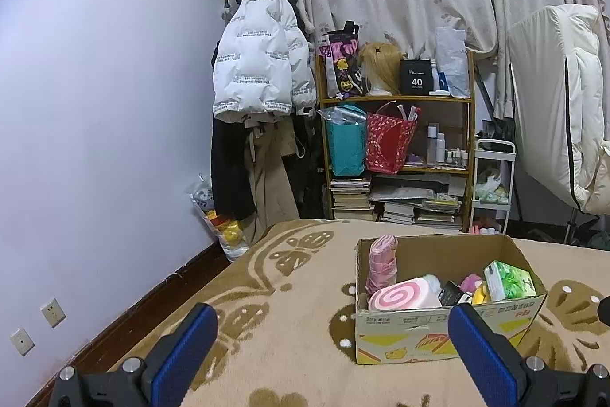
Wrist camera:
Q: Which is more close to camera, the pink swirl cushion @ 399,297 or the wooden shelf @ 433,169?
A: pink swirl cushion
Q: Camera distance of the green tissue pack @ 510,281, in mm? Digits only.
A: 271
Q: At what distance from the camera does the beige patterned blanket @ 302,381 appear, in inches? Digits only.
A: 12.3
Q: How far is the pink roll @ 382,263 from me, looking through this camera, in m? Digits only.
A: 0.325
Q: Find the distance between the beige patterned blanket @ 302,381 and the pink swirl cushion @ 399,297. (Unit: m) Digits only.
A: 0.167
